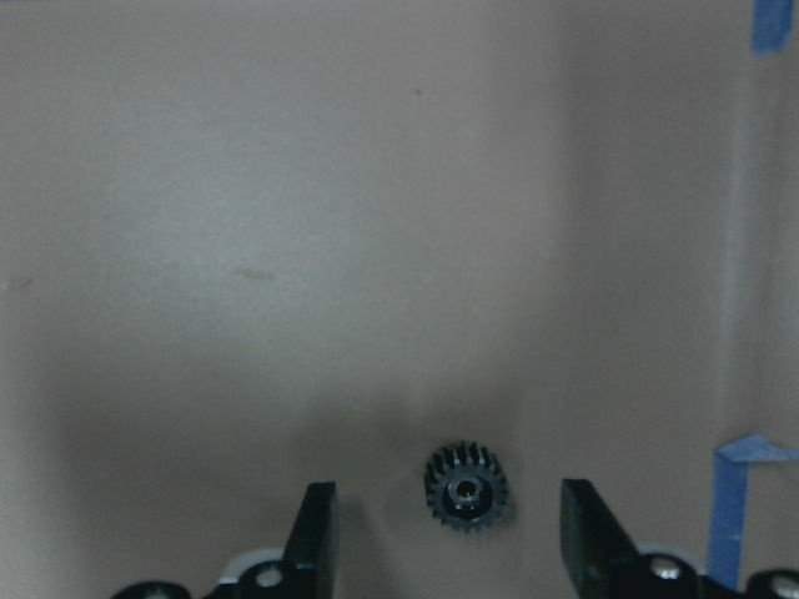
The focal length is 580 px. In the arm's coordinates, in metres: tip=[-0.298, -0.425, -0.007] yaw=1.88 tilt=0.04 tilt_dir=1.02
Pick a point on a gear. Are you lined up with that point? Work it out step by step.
Gear: at (465, 477)
Where the gripper would land: (447, 509)
Error right in the image ≈ 0.004 m
Error up in the image ≈ 0.010 m
Image right, in the arm's axes = (cos(yaw), sin(yaw)) = (cos(1.88), sin(1.88)) = (-0.304, 0.953)
Image up, in the arm's axes = (-sin(yaw), cos(yaw)) = (-0.953, -0.304)
Move = error right × image right + error up × image up = 0.004 × (-0.304, 0.953) + 0.010 × (-0.953, -0.304) = (-0.011, 0.001) m
Target = tip + move = (-0.298, -0.425) + (-0.011, 0.001) = (-0.309, -0.424) m
Length of the move = √((-0.011)² + 0.001²) = 0.011 m
Lined up (within 0.02 m)? 0.011 < 0.02, so yes
